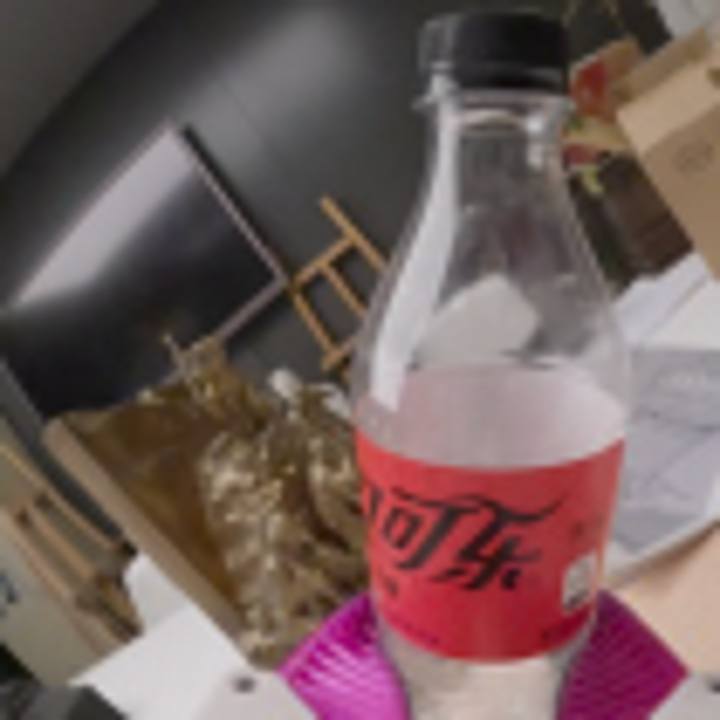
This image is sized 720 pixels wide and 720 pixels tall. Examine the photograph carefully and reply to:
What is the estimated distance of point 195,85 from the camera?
2403 millimetres

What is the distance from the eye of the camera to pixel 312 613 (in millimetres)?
506

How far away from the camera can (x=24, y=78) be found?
6.854ft

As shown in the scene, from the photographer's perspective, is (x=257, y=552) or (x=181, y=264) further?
(x=181, y=264)

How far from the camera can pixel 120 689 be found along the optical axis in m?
1.099

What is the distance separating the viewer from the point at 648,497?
45.2 cm

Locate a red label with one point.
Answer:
(490, 510)

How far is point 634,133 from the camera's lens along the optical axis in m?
0.684

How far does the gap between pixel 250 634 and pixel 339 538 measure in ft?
0.482

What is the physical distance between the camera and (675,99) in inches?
25.44

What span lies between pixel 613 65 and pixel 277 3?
57.70 inches

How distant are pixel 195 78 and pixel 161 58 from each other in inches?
9.13

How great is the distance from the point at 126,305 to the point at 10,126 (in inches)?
43.29

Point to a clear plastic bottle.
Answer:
[490,449]

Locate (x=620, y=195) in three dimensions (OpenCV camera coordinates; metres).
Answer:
(0.925, -0.606, 1.970)

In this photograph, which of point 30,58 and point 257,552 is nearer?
point 257,552

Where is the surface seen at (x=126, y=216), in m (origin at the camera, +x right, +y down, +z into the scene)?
(-1.060, -0.617, 2.465)

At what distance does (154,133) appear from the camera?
7.769 ft

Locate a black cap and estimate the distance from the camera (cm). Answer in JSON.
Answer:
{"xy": [504, 58], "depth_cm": 8.3}

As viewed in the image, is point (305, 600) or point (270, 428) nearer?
point (305, 600)
